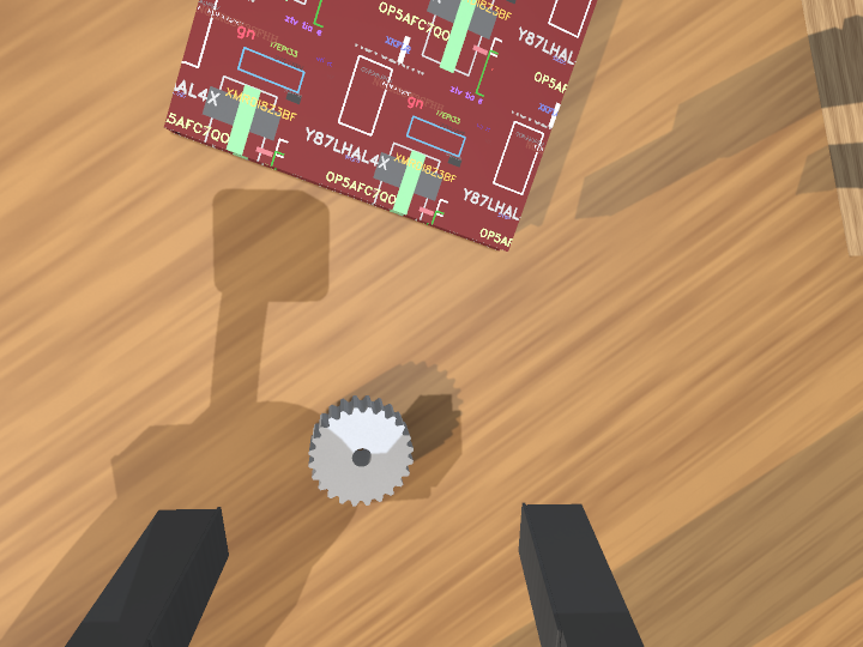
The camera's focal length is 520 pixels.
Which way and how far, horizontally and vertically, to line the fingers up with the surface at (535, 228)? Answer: right by 5.5 cm; up by 4.5 cm
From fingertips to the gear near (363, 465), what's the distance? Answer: 8.0 cm
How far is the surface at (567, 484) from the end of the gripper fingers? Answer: 13.3 cm
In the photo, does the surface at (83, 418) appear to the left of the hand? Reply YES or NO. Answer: YES
